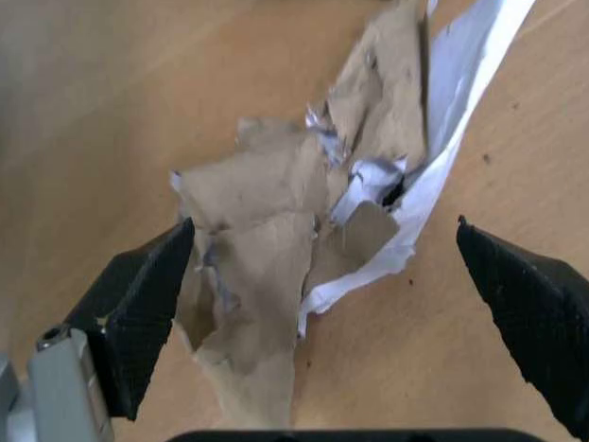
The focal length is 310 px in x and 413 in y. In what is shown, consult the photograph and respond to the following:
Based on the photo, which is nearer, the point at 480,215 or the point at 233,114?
the point at 480,215

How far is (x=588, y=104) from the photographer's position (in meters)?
0.209

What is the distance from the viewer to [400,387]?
0.169 m

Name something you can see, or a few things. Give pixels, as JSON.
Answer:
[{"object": "floor", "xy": [106, 110]}]

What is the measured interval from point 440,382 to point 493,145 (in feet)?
0.421

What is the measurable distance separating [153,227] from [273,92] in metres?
0.125

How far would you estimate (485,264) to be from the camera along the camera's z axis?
10.1cm

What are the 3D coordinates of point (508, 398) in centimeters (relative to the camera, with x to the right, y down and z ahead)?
(11.2, 7.0, 15.8)

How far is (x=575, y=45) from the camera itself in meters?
0.228

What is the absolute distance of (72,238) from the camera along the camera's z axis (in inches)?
9.89

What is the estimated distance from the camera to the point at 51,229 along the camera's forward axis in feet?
0.851

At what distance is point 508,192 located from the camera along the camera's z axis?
0.198 m

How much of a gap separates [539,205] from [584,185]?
0.095 feet

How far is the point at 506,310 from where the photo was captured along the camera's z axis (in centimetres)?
9.2

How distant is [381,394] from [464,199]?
109 millimetres

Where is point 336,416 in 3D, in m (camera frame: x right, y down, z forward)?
(0.023, 0.082, 0.170)

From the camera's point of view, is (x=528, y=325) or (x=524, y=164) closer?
(x=528, y=325)

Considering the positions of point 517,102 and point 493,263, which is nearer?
point 493,263
